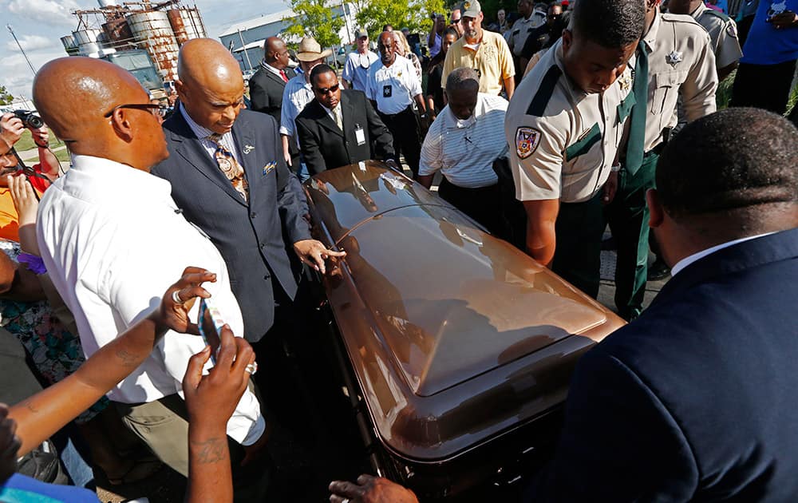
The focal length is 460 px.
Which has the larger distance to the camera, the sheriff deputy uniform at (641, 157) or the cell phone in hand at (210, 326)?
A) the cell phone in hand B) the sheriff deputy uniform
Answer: B)
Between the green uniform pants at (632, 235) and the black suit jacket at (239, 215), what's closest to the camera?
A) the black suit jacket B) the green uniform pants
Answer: A)
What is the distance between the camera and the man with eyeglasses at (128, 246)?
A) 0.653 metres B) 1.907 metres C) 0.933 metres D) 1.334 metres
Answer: C)
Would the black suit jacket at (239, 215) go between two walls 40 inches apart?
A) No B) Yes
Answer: B)
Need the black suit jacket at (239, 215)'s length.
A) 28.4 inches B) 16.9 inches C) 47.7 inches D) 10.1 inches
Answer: A)
